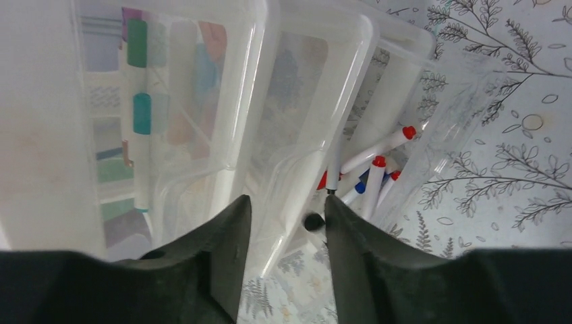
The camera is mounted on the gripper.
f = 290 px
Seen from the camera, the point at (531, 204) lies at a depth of 166 mm.
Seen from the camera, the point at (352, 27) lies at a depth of 154 mm.
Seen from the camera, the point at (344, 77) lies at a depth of 165 mm.
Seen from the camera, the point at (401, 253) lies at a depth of 75 mm.
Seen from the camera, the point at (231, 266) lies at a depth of 101 mm.
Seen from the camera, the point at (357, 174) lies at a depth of 258 mm.
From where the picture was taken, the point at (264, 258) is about 252 mm away.
